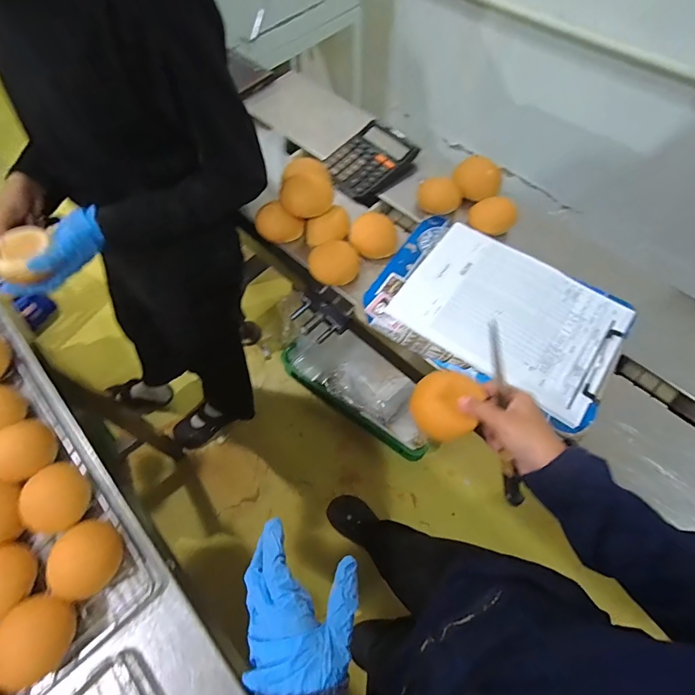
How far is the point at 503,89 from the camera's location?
145.9 centimetres

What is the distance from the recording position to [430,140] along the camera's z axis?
176.6cm

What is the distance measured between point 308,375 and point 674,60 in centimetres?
137.7

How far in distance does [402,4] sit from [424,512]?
1761 mm

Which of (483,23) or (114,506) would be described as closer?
(114,506)

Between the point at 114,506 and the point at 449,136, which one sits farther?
the point at 449,136

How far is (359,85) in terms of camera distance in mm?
1567

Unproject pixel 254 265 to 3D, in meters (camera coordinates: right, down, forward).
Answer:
(-0.300, -0.266, 1.310)

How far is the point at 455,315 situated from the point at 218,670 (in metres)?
0.529

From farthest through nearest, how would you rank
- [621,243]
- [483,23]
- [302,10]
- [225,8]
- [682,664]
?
[621,243] > [483,23] > [302,10] > [225,8] > [682,664]

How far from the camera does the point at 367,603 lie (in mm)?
1157

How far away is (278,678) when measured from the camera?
0.997 feet

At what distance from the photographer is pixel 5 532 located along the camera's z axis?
19.12 inches

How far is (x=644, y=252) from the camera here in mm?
1520

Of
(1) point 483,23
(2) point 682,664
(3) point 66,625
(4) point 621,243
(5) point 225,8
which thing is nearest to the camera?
(2) point 682,664

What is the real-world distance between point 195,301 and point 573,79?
1373 millimetres

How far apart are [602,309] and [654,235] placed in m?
1.193

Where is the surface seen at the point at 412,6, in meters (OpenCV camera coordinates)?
(0.229, -1.196, 1.414)

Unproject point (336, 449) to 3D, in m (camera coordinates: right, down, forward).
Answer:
(-0.038, 0.354, 1.404)

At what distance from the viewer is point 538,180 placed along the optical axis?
1.631 metres

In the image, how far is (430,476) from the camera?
1.353m

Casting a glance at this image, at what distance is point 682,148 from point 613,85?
28.2cm

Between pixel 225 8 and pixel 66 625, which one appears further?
pixel 225 8
